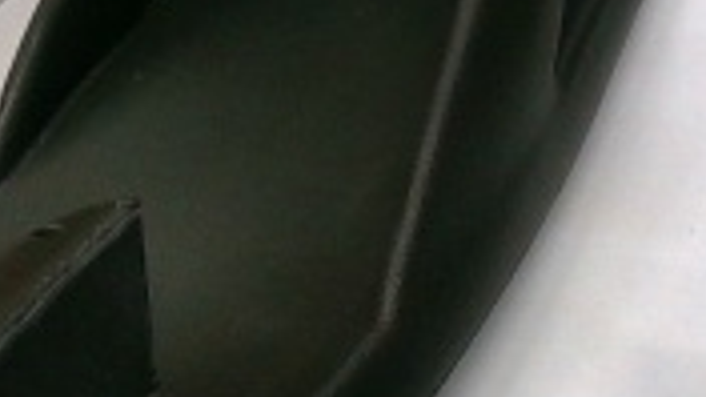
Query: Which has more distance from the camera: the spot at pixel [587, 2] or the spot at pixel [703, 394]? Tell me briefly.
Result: The spot at pixel [587, 2], by depth.
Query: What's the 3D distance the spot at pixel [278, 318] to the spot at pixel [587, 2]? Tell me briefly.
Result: Straight line: 9.9 centimeters.
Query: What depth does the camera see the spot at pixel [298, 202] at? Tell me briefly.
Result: Approximately 16.2 centimeters.
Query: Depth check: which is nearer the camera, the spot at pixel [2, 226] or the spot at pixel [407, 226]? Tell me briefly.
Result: The spot at pixel [407, 226].
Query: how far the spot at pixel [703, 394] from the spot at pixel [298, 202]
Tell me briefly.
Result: They're about 7.9 centimeters apart.
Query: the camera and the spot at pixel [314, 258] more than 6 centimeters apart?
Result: yes
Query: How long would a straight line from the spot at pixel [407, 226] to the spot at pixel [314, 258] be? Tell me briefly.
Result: They're about 2.5 centimeters apart.
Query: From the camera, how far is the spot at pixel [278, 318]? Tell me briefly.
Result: I'd estimate 14.3 centimeters.
